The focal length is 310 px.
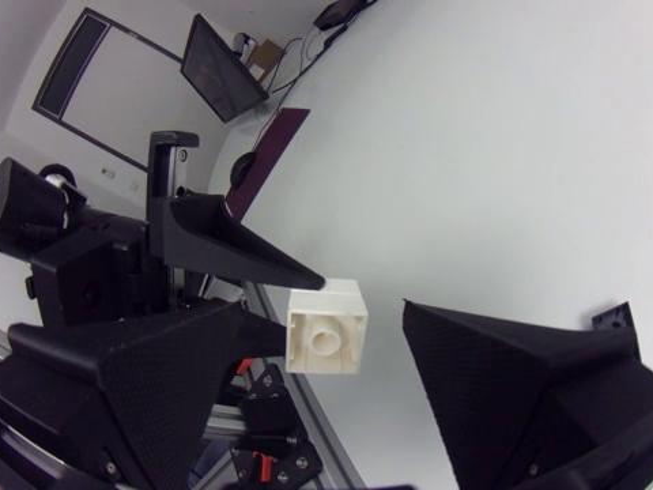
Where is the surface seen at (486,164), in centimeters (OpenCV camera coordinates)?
(17.0, -8.4, 29.0)

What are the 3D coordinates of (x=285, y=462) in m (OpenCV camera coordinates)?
(-0.044, 0.235, 0.273)

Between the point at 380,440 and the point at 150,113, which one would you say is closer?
the point at 380,440

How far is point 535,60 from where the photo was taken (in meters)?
0.268

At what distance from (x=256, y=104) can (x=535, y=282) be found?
100.0 centimetres

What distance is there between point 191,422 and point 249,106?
1132 mm

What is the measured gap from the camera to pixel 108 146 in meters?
2.125

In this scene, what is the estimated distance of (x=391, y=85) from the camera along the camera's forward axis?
49.2 cm

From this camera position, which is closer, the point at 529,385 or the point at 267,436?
the point at 529,385

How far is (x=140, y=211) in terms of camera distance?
2489mm

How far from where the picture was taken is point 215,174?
1.281m

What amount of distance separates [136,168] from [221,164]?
5.298 ft

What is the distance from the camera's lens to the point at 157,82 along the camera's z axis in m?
2.067

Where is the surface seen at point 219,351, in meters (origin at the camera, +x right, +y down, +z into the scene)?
(-0.034, 0.034, 0.090)

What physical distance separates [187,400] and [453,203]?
30.7 centimetres

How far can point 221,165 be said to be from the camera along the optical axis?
1.288m

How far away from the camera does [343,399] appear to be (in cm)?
31.5

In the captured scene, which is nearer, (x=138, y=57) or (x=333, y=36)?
(x=333, y=36)

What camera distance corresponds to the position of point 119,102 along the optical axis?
200.7 centimetres

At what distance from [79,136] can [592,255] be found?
3128mm

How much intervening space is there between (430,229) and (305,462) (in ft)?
0.910

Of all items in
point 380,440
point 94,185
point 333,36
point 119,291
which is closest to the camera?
point 119,291

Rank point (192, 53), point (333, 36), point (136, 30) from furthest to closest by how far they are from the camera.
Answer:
point (136, 30)
point (192, 53)
point (333, 36)
